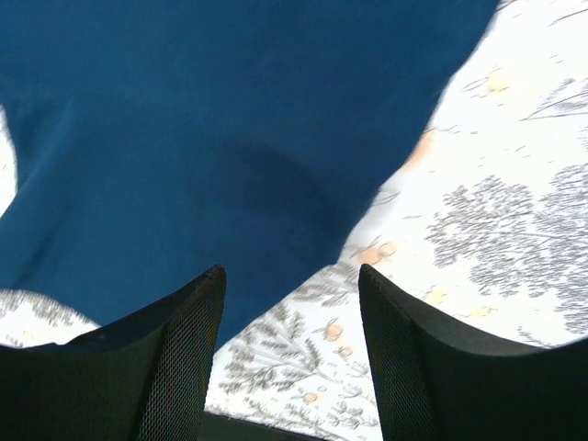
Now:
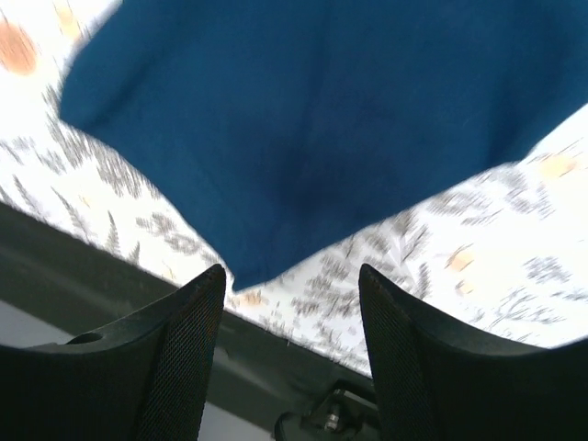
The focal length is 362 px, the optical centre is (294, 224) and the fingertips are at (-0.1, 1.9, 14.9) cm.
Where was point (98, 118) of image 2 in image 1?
[20, 277]
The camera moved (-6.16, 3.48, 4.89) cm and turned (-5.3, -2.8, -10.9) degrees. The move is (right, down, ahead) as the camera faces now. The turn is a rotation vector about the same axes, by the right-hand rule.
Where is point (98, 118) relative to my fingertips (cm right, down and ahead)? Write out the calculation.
In image 1: (20, 277)
Lens distortion: small
With the camera's turn undone = (20, 277) rotated by (5.3, 2.8, 10.9) degrees = (46, 193)
Shift in y = 193 - 118 = 75 px
Pixels from centre = 193 - 224 = -31 px
Depth = (focal length * move down - pixels from centre * move ahead) / shift = (362 * 3.48 - (-31) * 4.89) / 75 = (1259.76 - (-151.59)) / 75 = 1411.35 / 75 = 18.8 cm
Right of the camera = (x - centre x) * depth / focal length = (98 - 294) * 18.8 / 362 = -10.2 cm
Down from the camera = (y - centre y) * depth / focal length = (118 - 224) * 18.8 / 362 = -5.5 cm
Offset = (right, down, depth) - fingertips = (-10.2, -5.5, 18.8) - (-0.1, 1.9, 14.9) = (-10.1, -7.4, 3.9) cm
Between the fingers? no
